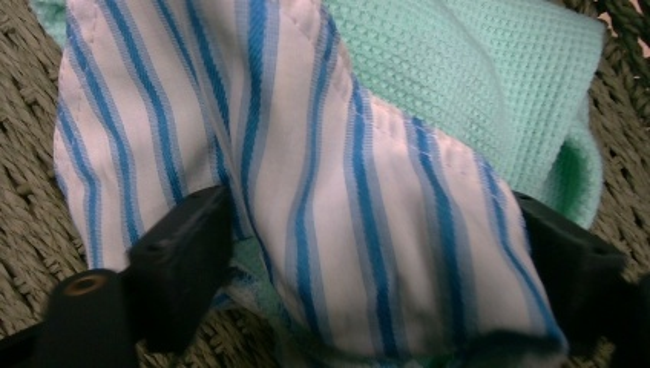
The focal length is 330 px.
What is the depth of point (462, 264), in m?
0.064
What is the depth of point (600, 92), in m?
0.124
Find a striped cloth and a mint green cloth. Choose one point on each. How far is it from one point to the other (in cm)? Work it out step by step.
Striped cloth: at (213, 97), depth ≈ 7.7 cm
Mint green cloth: at (482, 65), depth ≈ 9.6 cm
Gap across the image ≈ 7.2 cm
Depth gap = 9.6 - 7.7 = 1.9 cm
Distance = √(gap across the image² + depth gap²) = √(7.2² + 1.9²) = 7.4 cm
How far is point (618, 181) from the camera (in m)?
0.125
